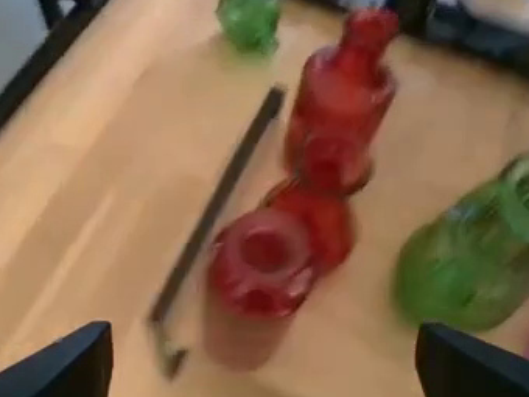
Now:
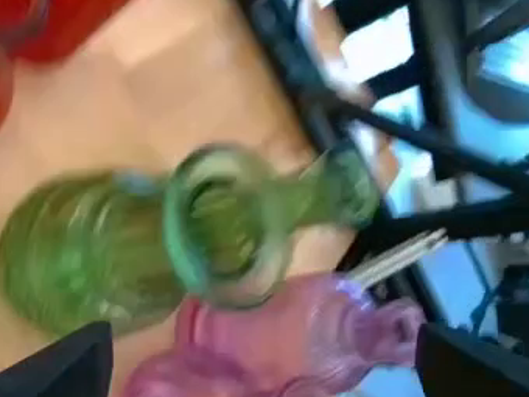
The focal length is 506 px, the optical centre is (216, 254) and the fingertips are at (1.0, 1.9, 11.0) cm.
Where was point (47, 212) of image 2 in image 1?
[420, 257]
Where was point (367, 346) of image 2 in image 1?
out of view
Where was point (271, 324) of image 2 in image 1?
out of view
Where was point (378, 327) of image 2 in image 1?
out of view
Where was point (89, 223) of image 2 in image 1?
[456, 250]
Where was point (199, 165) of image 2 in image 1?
[512, 174]
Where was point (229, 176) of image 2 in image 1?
out of view
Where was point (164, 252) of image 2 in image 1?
[518, 238]
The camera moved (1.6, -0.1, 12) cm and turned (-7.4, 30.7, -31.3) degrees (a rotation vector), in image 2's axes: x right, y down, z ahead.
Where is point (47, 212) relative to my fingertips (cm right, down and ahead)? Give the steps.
Same point in image 1: (420, 257)
Lens distortion: small
Without the rotation = (420, 257) rotated by (7.4, -30.7, 31.3) degrees = (139, 223)
Parallax in x = 139 - 47 = 92 px
Pixels from centre = 139 - 216 = -77 px
Depth = (focal length * move right - pixels from centre * move ahead) / parallax = (506 * 1.6 - (-77) * 12) / 92 = (809.6 - (-924)) / 92 = 1733.6 / 92 = 18.8 cm
Right of the camera = (x - centre x) * depth / focal length = (47 - 216) * 18.8 / 506 = -6.3 cm
Down from the camera = (y - centre y) * depth / focal length = (212 - 254) * 18.8 / 506 = -1.6 cm
Offset = (right, down, depth) - fingertips = (-6.3, -1.6, 18.8) - (1.0, 1.9, 11.0) = (-7.3, -3.5, 7.8) cm
If I closed now, would that point be between the fingertips? no
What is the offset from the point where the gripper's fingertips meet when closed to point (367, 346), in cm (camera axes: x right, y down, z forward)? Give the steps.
Same point in image 1: out of view, so can't triangulate
Depth ~ 21.7 cm
Right of the camera = (x - centre x) * depth / focal length = (367 - 216) * 21.7 / 506 = 6.5 cm
Down from the camera = (y - centre y) * depth / focal length = (346 - 254) * 21.7 / 506 = 3.9 cm
Offset = (right, down, depth) - fingertips = (6.5, 3.9, 21.7) - (1.0, 1.9, 11.0) = (5.5, 2.0, 10.7) cm
If I closed now, would that point be between the fingertips? no
